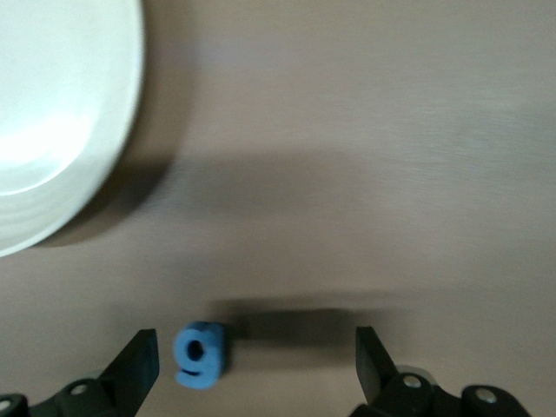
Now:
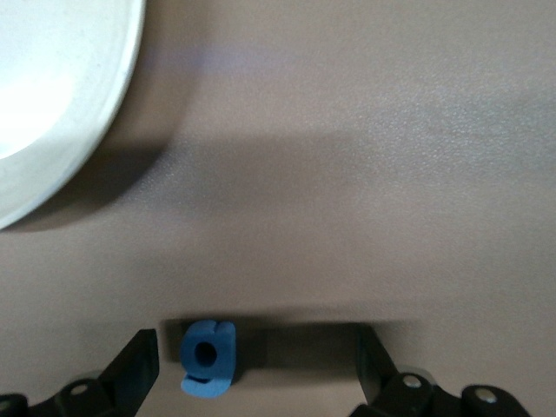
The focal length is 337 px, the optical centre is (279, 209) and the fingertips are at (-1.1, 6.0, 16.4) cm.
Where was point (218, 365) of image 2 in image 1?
[206, 360]
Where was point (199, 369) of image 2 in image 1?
[191, 364]
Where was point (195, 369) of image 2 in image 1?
[188, 363]
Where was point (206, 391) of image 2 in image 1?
[197, 383]
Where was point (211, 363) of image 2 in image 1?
[201, 359]
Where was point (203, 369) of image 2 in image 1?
[194, 364]
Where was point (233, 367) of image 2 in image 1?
[220, 362]
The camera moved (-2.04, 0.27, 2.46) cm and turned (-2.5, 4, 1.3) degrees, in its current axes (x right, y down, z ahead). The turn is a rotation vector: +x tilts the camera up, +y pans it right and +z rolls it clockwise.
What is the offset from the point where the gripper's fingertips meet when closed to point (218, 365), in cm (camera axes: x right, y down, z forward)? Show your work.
Same point in image 1: (206, 360)
Lens distortion: small
Without the rotation = (206, 360) rotated by (2.5, -4, -1.3) degrees = (186, 347)
Parallax in x = 186 − 218 = -32 px
Pixels from centre = 186 − 279 = -93 px
Depth = (focal length × move right − pixels from centre × move ahead) ÷ parallax = (337 × (-2.04) − (-93) × 2.46) ÷ (-32) = (-687.48 − (-228.78)) ÷ (-32) = -458.7 ÷ (-32) = 14.3 cm
Right of the camera = (x − centre x) × depth ÷ focal length = (218 − 279) × 14.3 ÷ 337 = -2.6 cm
Down from the camera = (y − centre y) × depth ÷ focal length = (365 − 209) × 14.3 ÷ 337 = 6.6 cm
Offset = (right, down, depth) − fingertips = (-2.6, 6.6, 14.3) − (-1.1, 6.0, 16.4) = (-1.5, 0.6, -2.1) cm
Would closing now pinch that exact spot? yes
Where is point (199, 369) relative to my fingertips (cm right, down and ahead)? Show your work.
Same point in image 1: (191, 364)
Lens distortion: small
Without the rotation = (191, 364) rotated by (2.5, -4, -1.3) degrees = (171, 352)
Parallax in x = 171 − 199 = -28 px
Pixels from centre = 171 − 279 = -108 px
Depth = (focal length × move right − pixels from centre × move ahead) ÷ parallax = (337 × (-2.04) − (-108) × 2.46) ÷ (-28) = (-687.48 − (-265.68)) ÷ (-28) = -421.8 ÷ (-28) = 15.1 cm
Right of the camera = (x − centre x) × depth ÷ focal length = (199 − 279) × 15.1 ÷ 337 = -3.6 cm
Down from the camera = (y − centre y) × depth ÷ focal length = (369 − 209) × 15.1 ÷ 337 = 7.2 cm
Offset = (right, down, depth) − fingertips = (-3.6, 7.2, 15.1) − (-1.1, 6.0, 16.4) = (-2.5, 1.2, -1.3) cm
Would closing now pinch that exact spot? maybe
